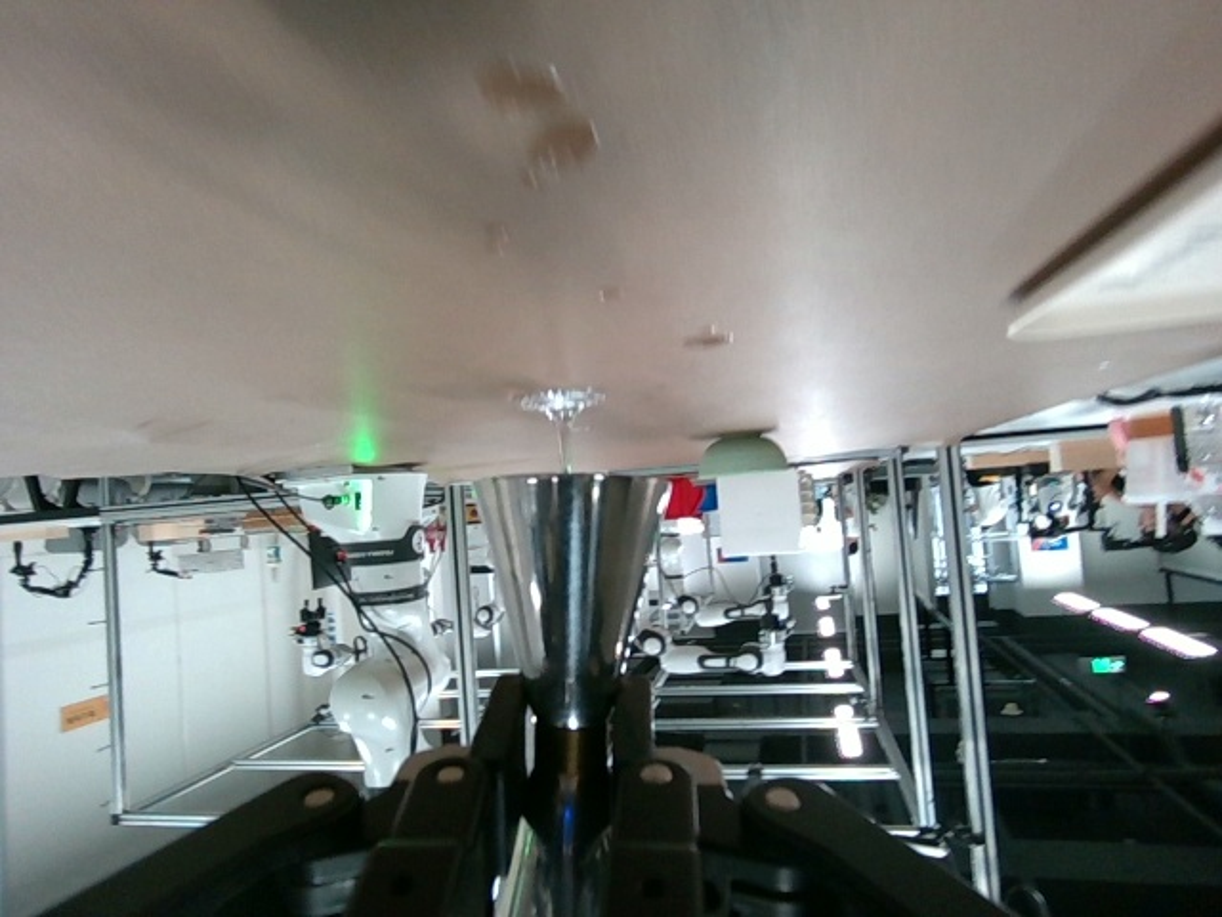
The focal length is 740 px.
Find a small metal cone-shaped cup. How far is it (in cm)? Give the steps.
Location: (569, 535)
Edges: (571, 474), (571, 728)
Span in pixels = 728 − 474 = 254 px
Actual span ≈ 4.9 cm
Depth = focal length × actual span / span in pixels = 740 × 4.9 / 254 = 14.3 cm
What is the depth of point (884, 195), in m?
0.216
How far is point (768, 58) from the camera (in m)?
0.142
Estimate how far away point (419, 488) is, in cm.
117.6
